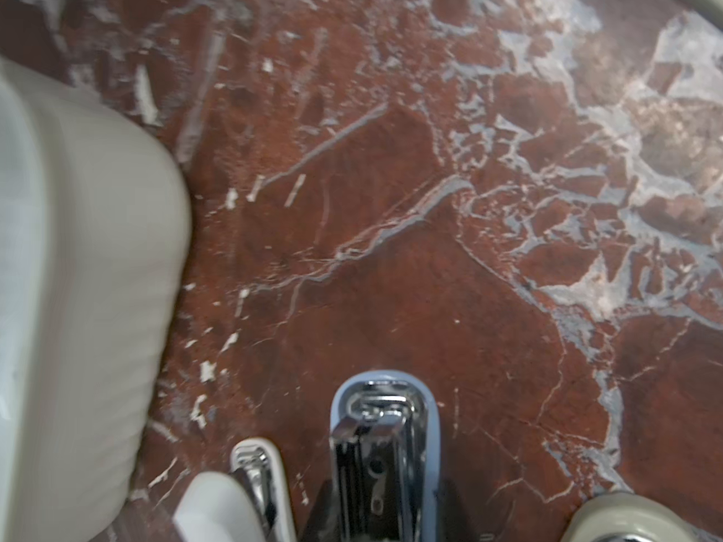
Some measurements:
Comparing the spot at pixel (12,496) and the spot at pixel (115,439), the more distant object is the spot at pixel (115,439).
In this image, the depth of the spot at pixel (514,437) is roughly 124 millimeters.
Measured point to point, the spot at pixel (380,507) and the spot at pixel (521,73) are 122 millimeters apart.
